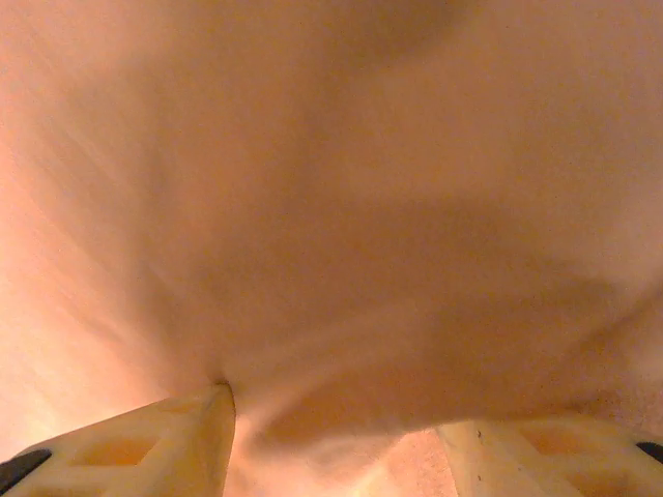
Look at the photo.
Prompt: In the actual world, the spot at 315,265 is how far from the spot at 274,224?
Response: 11 mm.

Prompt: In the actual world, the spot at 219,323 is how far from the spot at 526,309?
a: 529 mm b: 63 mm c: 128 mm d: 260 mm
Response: b

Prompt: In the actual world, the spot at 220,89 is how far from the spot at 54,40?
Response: 31 mm.

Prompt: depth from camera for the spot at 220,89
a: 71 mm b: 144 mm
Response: a

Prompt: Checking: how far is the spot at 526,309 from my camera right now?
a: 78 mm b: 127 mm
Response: a

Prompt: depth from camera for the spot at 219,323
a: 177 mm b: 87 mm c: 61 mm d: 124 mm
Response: b

